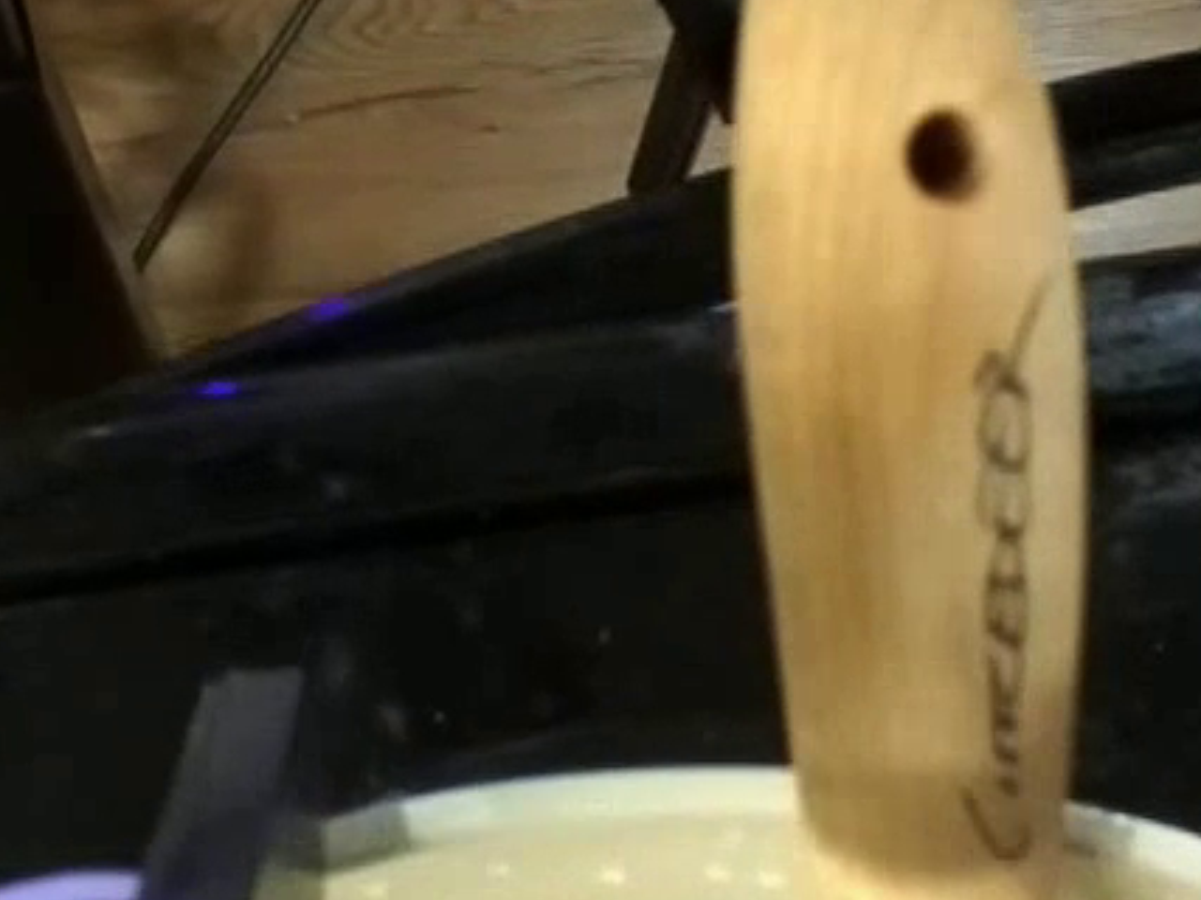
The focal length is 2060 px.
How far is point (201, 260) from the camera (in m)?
1.254
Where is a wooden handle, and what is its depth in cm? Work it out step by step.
Pixel: (895, 181)
Edges: (762, 525), (1084, 497)
Apparent size = √((1084 − 762)² + (525 − 497)²) = 323 px
Actual size ≈ 2.2 cm
Distance = focal length × actual size / apparent size = 2060 × 2.2 / 323 = 14.0 cm
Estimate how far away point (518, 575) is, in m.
0.287
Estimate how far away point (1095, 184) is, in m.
0.385
